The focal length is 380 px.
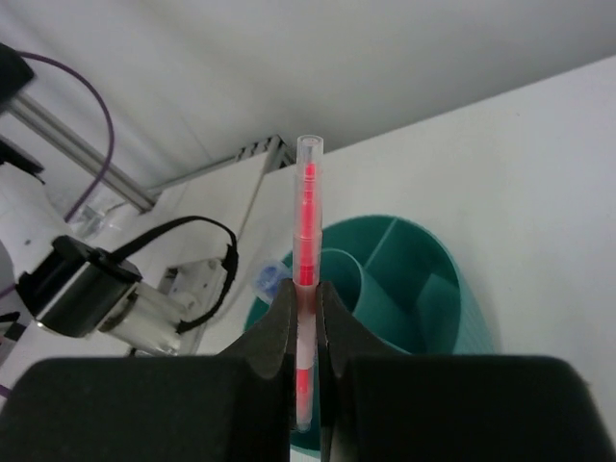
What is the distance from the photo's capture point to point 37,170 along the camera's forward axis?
49.8 centimetres

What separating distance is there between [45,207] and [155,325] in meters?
0.18

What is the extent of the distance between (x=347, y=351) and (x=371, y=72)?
513mm

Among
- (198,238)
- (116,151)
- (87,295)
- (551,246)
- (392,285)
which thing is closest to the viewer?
(392,285)

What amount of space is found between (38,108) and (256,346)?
0.70m

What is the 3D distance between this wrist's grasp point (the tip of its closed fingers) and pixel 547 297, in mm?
196

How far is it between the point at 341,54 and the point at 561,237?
1.217 ft

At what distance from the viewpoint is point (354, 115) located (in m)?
0.58

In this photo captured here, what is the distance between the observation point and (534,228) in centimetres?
29.3

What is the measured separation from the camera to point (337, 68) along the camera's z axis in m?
0.53

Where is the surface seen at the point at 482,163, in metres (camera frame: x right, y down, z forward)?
(0.160, -0.069, 0.360)

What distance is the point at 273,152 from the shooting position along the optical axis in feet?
2.02

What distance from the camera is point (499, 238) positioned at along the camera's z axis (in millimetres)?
304

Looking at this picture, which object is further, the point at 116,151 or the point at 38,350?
the point at 116,151

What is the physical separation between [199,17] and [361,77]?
237 millimetres

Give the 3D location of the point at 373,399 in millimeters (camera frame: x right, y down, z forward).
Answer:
(6, 17, 40)

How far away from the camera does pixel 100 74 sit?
63.1 centimetres

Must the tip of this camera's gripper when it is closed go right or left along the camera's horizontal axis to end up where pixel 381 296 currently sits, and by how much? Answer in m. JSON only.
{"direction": "right", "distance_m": 0.040}

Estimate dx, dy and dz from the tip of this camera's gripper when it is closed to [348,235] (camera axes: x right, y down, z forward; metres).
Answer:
(0.027, -0.022, 0.122)

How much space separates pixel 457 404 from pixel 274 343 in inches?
2.37

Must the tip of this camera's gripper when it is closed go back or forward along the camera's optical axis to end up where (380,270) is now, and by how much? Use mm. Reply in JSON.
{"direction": "forward", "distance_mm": 97}

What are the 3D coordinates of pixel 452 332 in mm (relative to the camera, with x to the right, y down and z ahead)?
(91, 64, 250)

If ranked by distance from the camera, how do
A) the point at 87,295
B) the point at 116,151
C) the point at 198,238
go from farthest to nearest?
the point at 116,151 > the point at 198,238 > the point at 87,295

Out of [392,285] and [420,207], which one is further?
[420,207]

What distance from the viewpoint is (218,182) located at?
0.64m

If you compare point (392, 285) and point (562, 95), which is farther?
point (562, 95)

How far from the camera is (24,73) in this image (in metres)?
0.16
